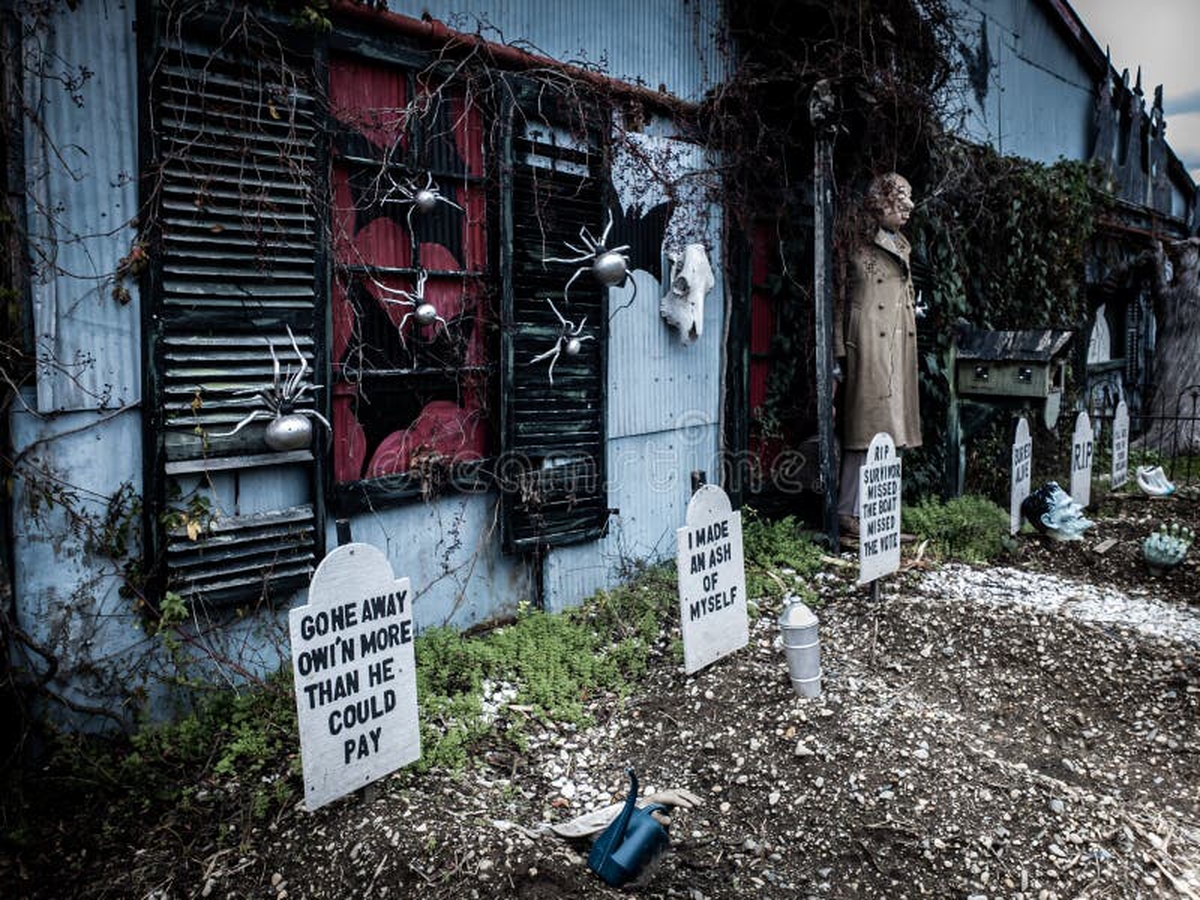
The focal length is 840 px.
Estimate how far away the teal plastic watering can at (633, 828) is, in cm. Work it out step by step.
Endpoints: (637, 778), (590, 870)
True span ≈ 32.6 cm
Apparent span = √((637 − 590)² + (870 − 778)²) = 103 px
Depth = focal length × true span / apparent span = 840 × 32.6 / 103 = 265.9 cm
